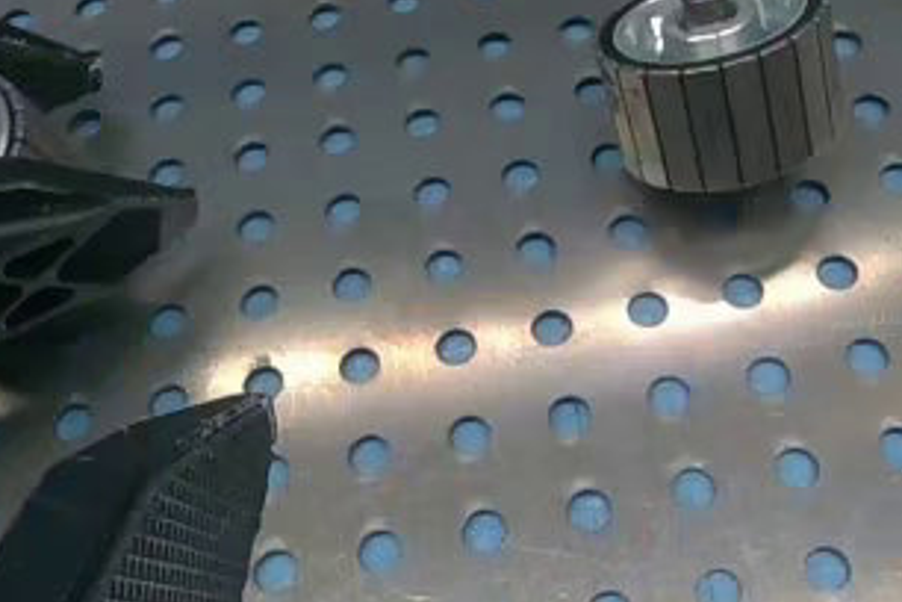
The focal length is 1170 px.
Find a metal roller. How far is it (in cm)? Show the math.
Pixel: (714, 60)
Edge pixels: (613, 100), (831, 63)
Size in pixels = √((831 − 613)² + (100 − 63)²) = 221 px
Real size ≈ 4.0 cm
Distance = focal length × real size / size in pixels = 1170 × 4.0 / 221 = 21.2 cm
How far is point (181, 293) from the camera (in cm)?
22.8
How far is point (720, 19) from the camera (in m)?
0.221
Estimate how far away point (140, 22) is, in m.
0.268
